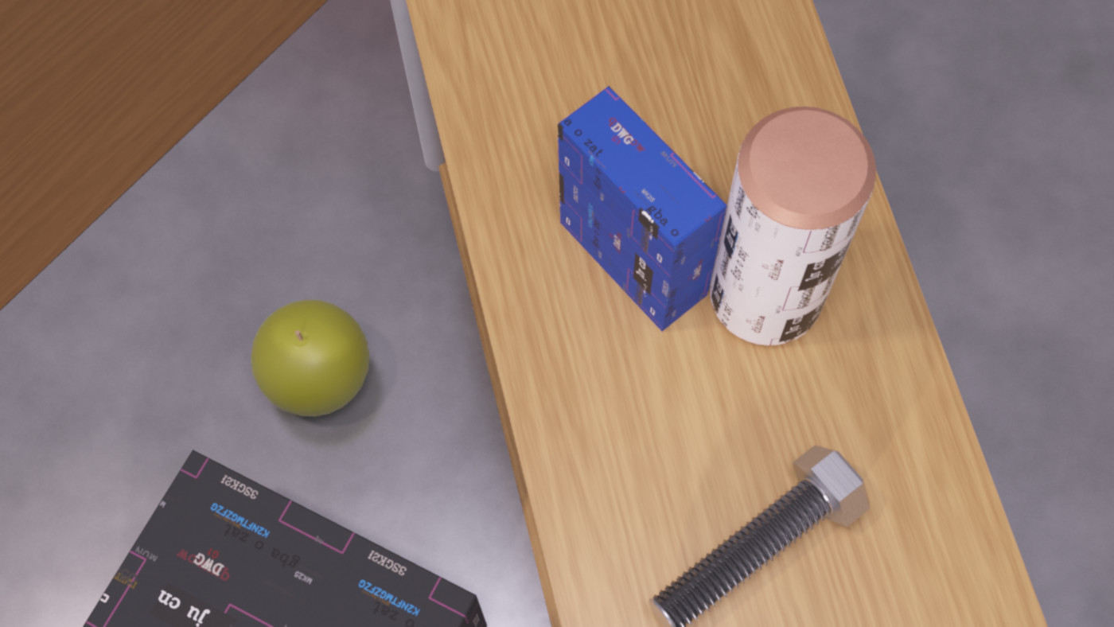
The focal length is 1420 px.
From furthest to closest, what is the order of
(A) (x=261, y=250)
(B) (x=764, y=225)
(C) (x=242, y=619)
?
(A) (x=261, y=250) > (C) (x=242, y=619) > (B) (x=764, y=225)

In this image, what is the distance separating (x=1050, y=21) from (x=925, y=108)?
0.11 metres

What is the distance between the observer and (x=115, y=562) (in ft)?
2.70

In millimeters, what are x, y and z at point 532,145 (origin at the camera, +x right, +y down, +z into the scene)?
(-12, -83, 696)

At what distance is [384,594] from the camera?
71.8 cm

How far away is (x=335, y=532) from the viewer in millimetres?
730

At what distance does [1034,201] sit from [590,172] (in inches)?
16.55

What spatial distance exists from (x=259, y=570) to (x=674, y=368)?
0.24 meters

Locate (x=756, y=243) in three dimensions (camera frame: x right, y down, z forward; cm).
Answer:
(7.9, -2.8, 56.2)

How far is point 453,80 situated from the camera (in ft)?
2.33

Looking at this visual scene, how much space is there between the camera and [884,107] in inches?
36.50

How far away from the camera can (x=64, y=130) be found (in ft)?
6.22

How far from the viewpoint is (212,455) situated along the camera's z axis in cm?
84.6

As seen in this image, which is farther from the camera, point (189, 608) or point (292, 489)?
point (292, 489)

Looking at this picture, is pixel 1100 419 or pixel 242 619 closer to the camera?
pixel 242 619

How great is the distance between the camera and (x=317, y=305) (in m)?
0.82

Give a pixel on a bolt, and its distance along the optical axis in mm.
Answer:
(767,535), 599 mm

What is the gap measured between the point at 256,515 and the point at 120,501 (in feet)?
0.47
